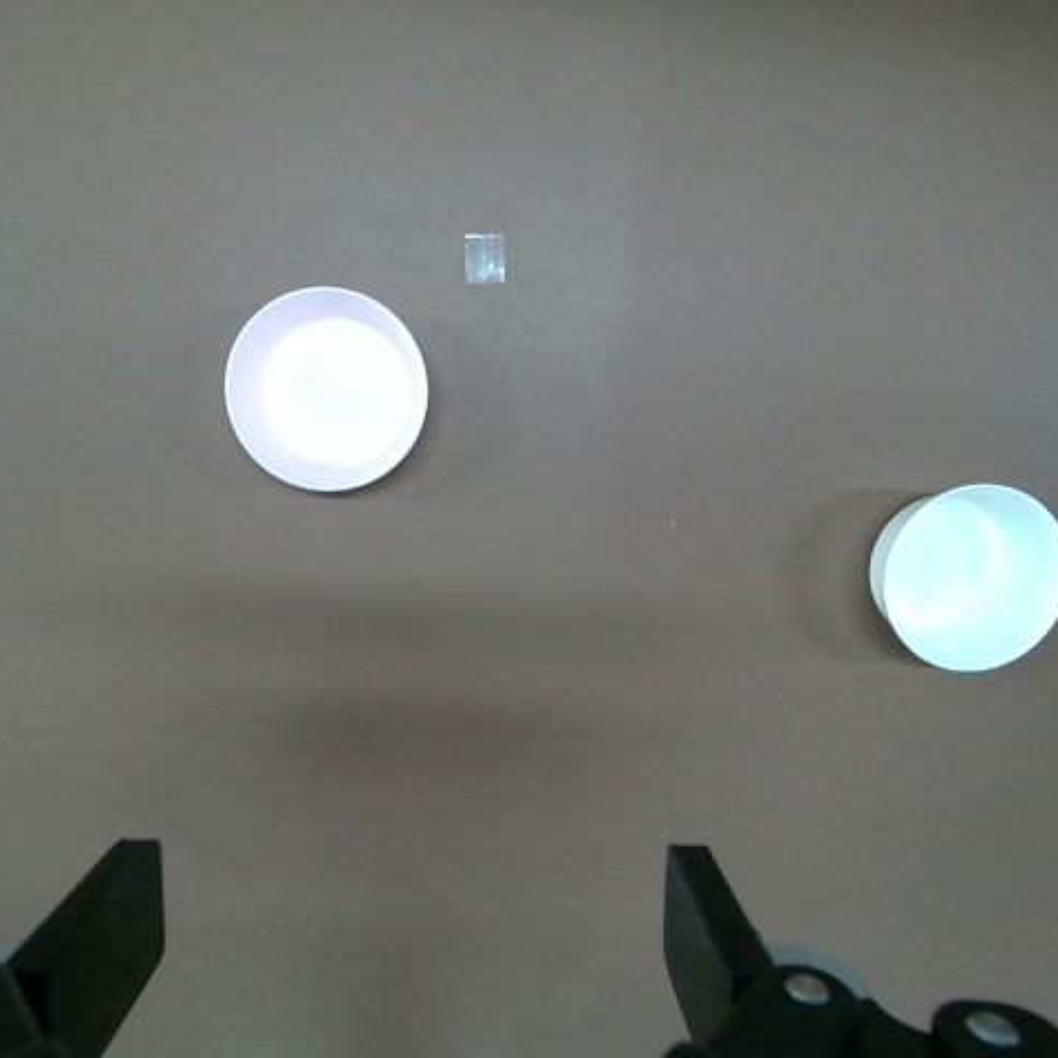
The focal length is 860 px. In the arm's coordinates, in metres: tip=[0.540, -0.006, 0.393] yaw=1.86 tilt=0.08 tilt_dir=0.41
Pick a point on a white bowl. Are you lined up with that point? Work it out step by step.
White bowl: pixel (325, 369)
Going straight down, the gripper lands at: (450, 532)
Error right in the image ≈ -0.076 m
Error up in the image ≈ 0.106 m
Image right, in the arm's axes = (cos(yaw), sin(yaw)) = (cos(1.86), sin(1.86)) = (-0.285, 0.958)
Image up, in the arm's axes = (-sin(yaw), cos(yaw)) = (-0.958, -0.285)
Move = error right * image right + error up * image up = -0.076 * (-0.285, 0.958) + 0.106 * (-0.958, -0.285) = (-0.080, -0.103) m
New position = tip + move = (0.540, -0.006) + (-0.080, -0.103) = (0.460, -0.109) m
Distance to move = sqrt((-0.080)^2 + (-0.103)^2) = 0.130 m
Lined up (within 0.02 m)? 0.130 >= 0.02, so no
